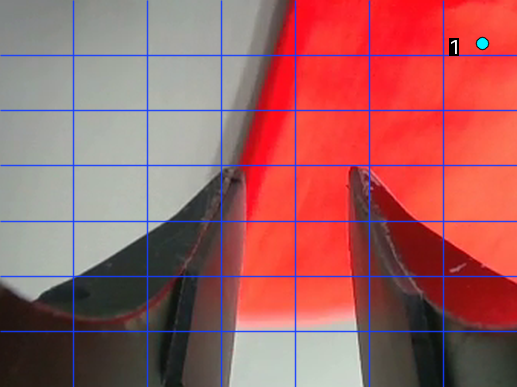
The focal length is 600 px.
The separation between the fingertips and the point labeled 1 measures 13.0 centimetres.
